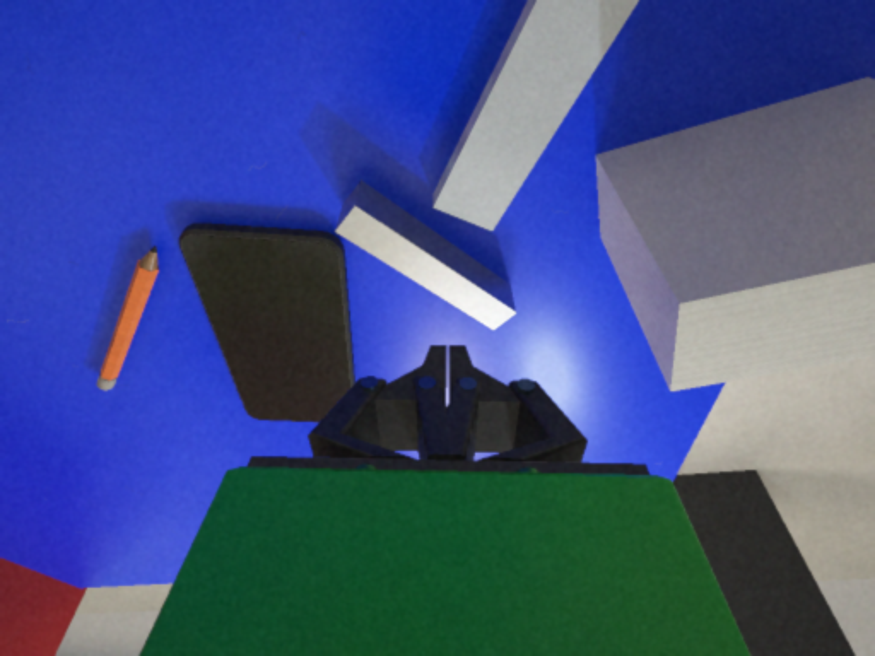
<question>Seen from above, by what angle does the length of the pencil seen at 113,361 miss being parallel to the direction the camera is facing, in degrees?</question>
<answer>37</answer>
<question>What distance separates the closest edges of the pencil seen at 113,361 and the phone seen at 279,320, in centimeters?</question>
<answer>1.1</answer>
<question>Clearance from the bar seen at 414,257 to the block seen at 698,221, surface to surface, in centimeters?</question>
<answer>4.7</answer>
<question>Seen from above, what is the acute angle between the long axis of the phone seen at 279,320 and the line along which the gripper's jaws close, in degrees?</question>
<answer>85</answer>
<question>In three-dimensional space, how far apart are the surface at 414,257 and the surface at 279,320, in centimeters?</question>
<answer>8.7</answer>
